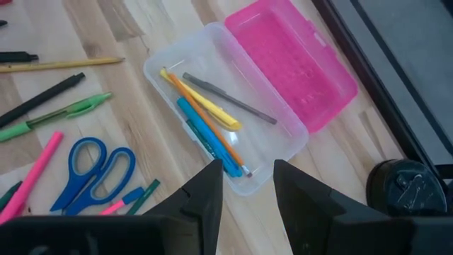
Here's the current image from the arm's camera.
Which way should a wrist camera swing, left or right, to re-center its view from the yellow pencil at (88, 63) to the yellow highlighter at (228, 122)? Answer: right
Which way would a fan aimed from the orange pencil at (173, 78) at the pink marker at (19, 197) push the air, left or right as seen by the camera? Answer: left
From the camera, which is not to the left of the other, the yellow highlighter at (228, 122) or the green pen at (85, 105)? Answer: the yellow highlighter
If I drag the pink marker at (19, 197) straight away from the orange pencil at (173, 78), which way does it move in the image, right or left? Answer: left
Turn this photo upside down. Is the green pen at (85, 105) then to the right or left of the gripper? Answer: right
